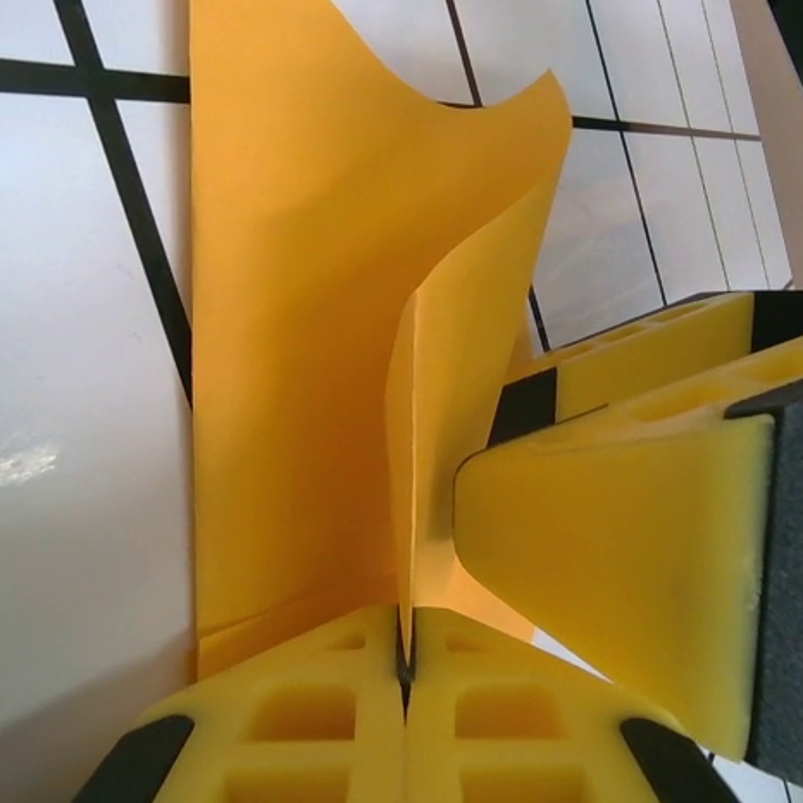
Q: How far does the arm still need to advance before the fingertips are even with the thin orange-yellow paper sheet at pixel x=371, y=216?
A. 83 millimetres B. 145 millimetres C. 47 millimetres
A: C
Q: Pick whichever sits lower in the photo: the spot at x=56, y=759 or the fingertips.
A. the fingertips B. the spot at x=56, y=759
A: B
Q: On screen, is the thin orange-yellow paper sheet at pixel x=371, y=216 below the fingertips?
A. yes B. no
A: B
